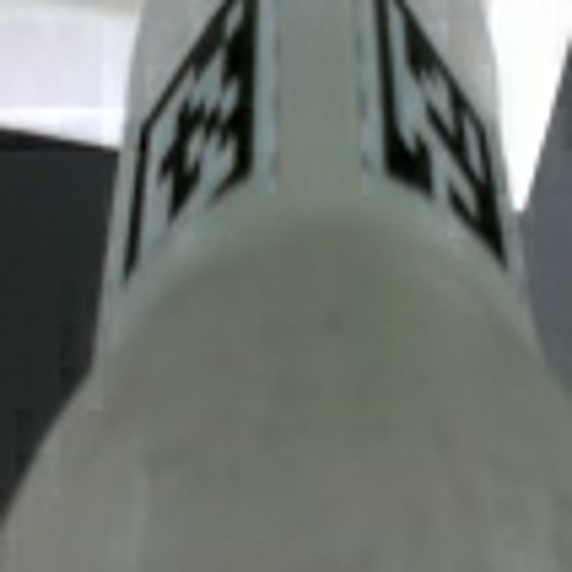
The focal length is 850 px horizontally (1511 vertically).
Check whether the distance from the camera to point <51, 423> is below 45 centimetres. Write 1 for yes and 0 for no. 1
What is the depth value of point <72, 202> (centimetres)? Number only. 23
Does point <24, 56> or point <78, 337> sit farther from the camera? point <78, 337>
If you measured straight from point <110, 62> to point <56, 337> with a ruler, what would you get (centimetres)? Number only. 8
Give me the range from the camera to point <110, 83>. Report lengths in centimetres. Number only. 19
